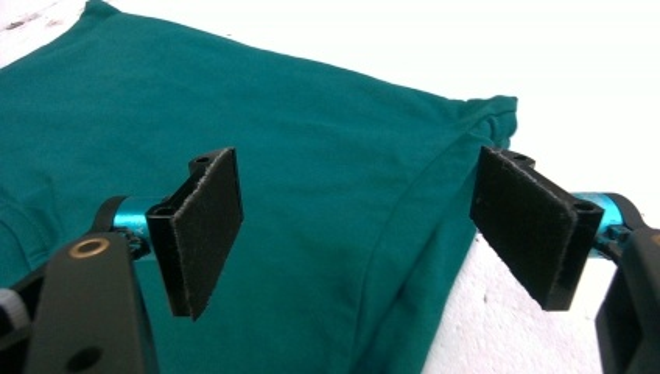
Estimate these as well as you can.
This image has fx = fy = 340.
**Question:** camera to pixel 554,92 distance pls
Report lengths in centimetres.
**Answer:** 21.7

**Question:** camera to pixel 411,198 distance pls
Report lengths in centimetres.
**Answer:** 17.1

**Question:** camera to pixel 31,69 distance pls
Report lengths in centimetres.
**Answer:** 28.2

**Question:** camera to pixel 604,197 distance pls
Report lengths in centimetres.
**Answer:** 8.3

